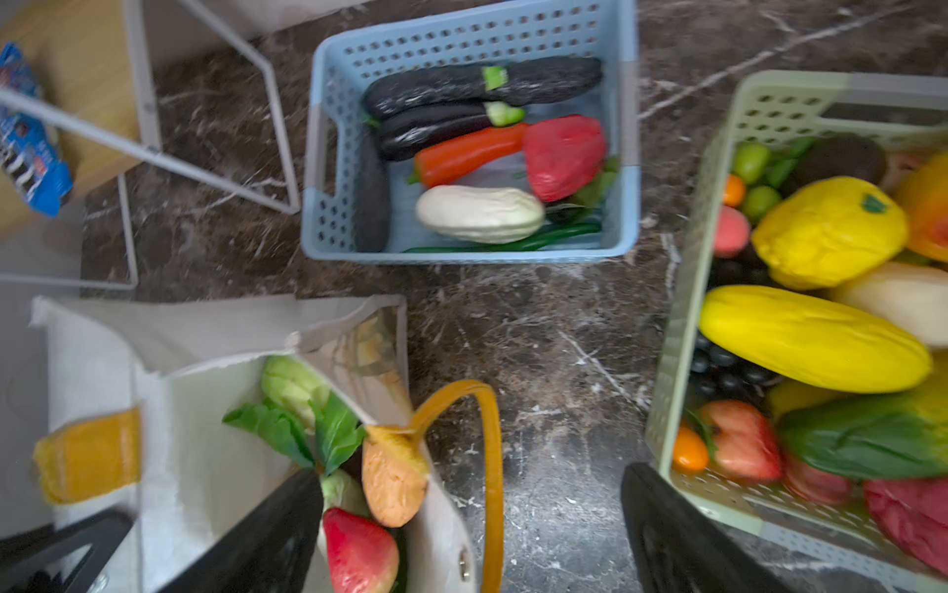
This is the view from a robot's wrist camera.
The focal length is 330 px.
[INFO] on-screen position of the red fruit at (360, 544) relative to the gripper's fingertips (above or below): below
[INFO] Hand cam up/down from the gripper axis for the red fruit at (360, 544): down
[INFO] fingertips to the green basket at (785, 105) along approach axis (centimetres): 22.1
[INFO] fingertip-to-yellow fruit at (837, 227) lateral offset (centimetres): right by 24.0
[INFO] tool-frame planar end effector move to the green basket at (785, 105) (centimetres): right by 24.0, up by 9.4
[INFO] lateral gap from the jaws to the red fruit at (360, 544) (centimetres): left by 8.4
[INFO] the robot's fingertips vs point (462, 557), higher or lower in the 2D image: higher
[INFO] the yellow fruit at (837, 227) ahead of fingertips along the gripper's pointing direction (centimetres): 14.8
